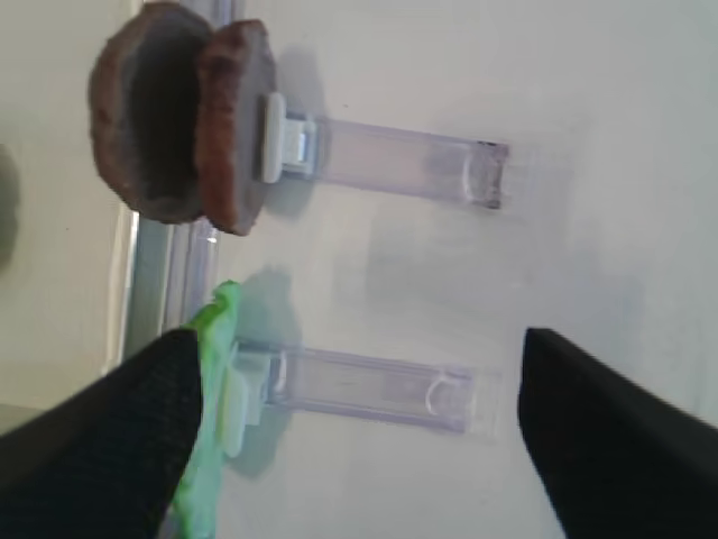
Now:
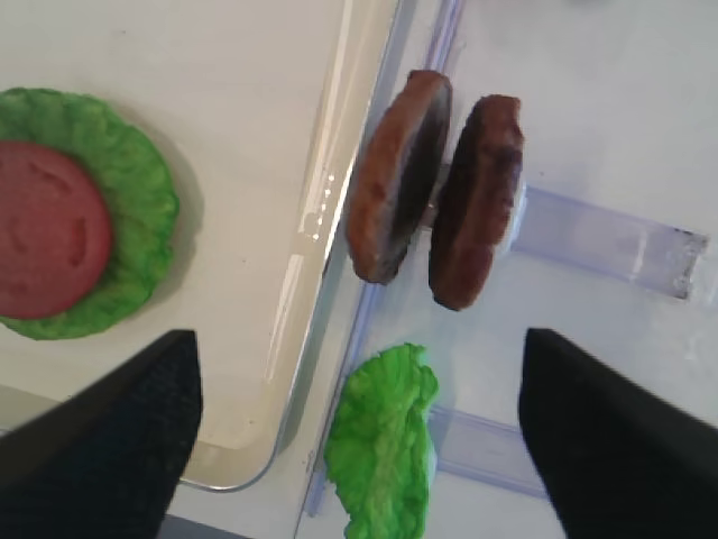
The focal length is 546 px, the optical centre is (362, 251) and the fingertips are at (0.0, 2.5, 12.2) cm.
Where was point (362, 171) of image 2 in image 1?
[91, 100]
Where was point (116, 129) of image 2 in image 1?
out of view
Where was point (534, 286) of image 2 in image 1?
[351, 216]
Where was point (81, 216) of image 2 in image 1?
out of view
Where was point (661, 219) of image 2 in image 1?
[462, 134]
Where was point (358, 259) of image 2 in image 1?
[114, 191]
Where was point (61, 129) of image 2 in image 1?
out of view
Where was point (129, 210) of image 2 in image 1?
out of view
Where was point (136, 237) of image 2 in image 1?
out of view
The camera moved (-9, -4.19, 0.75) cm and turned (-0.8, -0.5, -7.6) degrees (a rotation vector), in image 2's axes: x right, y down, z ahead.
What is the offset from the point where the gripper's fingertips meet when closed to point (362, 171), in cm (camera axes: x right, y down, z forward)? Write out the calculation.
Same point in image 1: (91, 100)
Lens distortion: small
With the camera's turn undone = (91, 100) rotated by (0.8, 0.5, 7.6) degrees = (119, 58)
Parallax in x = 119 - 362 = -243 px
Pixels from centre = 119 - 362 = -243 px
Depth = (focal length × move right - pixels from centre × move ahead) / parallax = (546 × (-9) - (-243) × 0.75) / (-243) = (-4914 - (-182.25)) / (-243) = -4731.75 / (-243) = 19.5 cm
Right of the camera = (x - centre x) × depth / focal length = (362 - 362) × 19.5 / 546 = 0.0 cm
Down from the camera = (y - centre y) × depth / focal length = (171 - 251) × 19.5 / 546 = -2.9 cm
From the fingertips = (right, down, depth) - fingertips = (0.0, -2.9, 19.5) - (0.0, 2.5, 12.2) = (0.0, -5.4, 7.3) cm
Between the fingers? no
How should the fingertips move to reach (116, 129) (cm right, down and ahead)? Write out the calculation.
Same point in image 1: out of view, so can't triangulate
Estimated depth ≈ 26.3 cm
Right of the camera ≈ -11.7 cm
Down from the camera ≈ -5.8 cm
From the fingertips = (right, down, depth) - fingertips = (-11.7, -5.8, 26.3) - (0.0, 2.5, 12.2) = (-11.7, -8.3, 14.1) cm
Between the fingers? no
